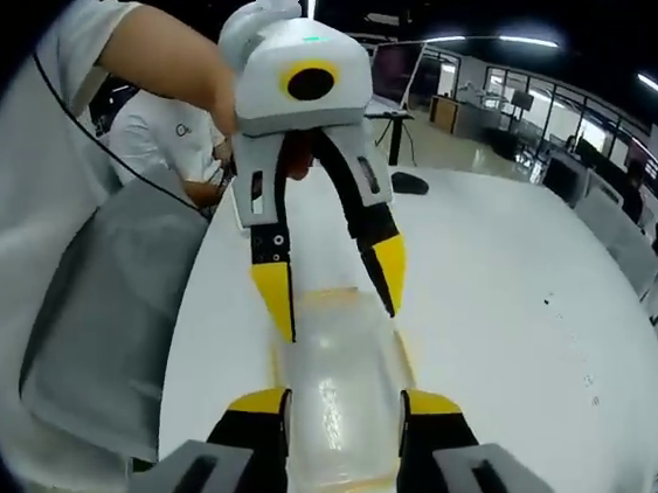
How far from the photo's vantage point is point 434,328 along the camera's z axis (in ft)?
0.912

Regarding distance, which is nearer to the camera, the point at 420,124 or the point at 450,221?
the point at 450,221

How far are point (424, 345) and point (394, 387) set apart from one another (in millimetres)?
67

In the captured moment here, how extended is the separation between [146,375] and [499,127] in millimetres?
5737

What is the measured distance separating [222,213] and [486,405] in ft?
1.826

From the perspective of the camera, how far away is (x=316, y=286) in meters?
0.332

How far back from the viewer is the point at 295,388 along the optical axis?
22.7 cm

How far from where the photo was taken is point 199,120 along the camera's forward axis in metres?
0.745

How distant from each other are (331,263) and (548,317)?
38.2 centimetres

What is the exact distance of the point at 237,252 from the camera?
0.387 meters

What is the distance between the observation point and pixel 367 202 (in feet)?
0.484

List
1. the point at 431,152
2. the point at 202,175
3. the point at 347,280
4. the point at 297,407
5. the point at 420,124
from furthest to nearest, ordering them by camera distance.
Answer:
the point at 420,124, the point at 431,152, the point at 202,175, the point at 347,280, the point at 297,407

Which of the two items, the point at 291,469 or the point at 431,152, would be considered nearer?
the point at 291,469

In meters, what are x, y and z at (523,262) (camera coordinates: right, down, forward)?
(0.378, 0.021, 0.371)

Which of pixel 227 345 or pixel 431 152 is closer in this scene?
pixel 227 345

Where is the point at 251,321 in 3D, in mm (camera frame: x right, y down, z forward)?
(-99, 94, 290)

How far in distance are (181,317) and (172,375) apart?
88 mm

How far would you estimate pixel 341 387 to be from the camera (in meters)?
0.228

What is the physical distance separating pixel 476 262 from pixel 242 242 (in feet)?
1.332

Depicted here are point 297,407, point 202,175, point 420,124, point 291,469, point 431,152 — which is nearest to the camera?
point 291,469

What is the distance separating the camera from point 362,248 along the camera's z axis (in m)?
0.152

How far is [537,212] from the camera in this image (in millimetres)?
532

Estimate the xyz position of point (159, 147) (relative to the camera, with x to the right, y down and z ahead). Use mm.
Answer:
(-566, -344, 631)
